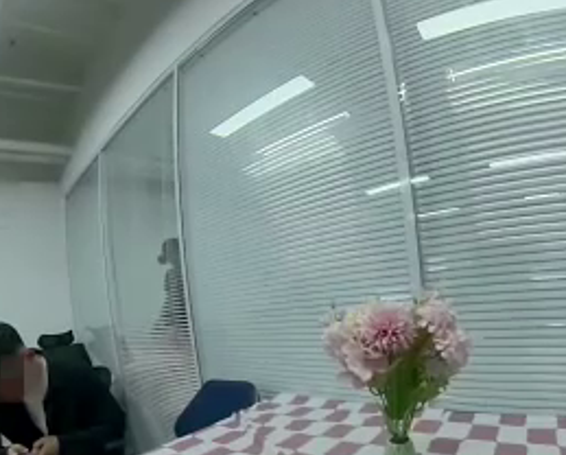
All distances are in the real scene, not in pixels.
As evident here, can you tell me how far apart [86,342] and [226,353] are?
2.239 m

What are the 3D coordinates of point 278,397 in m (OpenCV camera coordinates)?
(-0.031, 0.599, 1.076)

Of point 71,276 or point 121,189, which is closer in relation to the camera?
point 121,189

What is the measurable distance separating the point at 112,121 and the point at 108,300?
51.65 inches

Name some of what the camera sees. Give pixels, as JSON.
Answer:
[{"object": "glass wall", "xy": [510, 270]}, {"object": "seated person", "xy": [33, 410]}]

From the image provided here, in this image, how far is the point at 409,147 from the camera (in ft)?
2.973

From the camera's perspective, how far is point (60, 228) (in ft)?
10.743

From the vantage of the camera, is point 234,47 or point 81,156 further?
point 81,156

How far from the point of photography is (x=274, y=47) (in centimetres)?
135.4

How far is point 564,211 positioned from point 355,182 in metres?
0.581

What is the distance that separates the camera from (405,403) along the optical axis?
0.318 m

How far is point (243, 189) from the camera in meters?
1.358

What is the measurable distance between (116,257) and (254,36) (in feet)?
5.394

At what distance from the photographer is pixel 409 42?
948 millimetres

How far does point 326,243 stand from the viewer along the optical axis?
3.464ft

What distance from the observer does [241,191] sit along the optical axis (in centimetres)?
136.7

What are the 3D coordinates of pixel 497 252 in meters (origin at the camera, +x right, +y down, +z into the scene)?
(0.515, 0.034, 0.707)

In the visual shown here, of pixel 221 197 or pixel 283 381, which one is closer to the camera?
pixel 283 381
